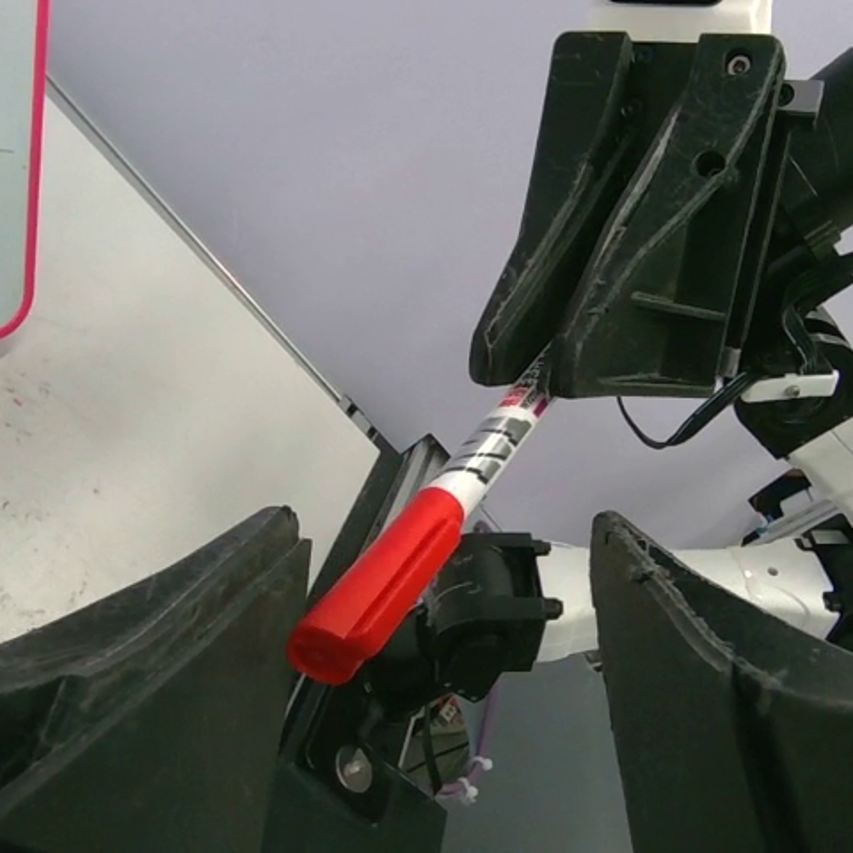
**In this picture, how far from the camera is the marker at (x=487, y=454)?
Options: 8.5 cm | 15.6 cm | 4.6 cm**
15.6 cm

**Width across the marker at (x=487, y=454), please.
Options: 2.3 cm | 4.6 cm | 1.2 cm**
1.2 cm

